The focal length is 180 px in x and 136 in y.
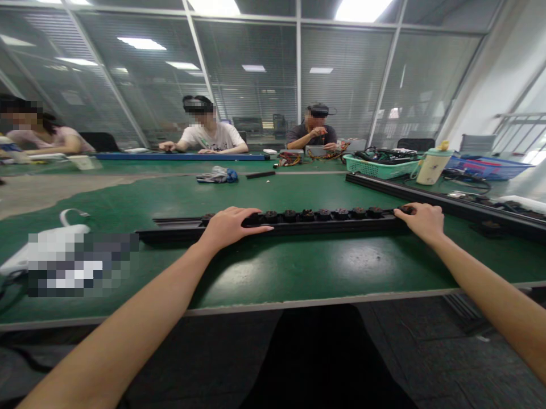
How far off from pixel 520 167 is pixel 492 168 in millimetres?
167

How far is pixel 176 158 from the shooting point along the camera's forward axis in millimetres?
1385

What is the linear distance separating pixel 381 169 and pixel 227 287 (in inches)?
32.67

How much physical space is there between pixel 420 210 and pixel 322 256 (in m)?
0.25

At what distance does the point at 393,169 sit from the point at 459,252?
0.67 m

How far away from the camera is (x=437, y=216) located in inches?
12.30

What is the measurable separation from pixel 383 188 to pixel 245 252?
590 mm

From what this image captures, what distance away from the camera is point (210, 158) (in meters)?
1.34

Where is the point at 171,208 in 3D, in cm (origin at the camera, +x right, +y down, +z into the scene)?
(-30.2, 1.7, 61.5)

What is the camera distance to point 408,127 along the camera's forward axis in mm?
4481

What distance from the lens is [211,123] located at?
1.71m

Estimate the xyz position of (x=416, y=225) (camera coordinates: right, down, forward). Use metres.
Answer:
(0.295, 0.058, 0.314)

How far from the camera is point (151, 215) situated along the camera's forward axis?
22.52 inches

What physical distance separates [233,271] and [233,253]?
0.166 ft

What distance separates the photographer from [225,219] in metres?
0.36

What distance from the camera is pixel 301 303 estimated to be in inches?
9.59

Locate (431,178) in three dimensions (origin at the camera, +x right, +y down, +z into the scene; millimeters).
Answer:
(659, -148, 637)

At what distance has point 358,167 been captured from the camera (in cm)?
84.1
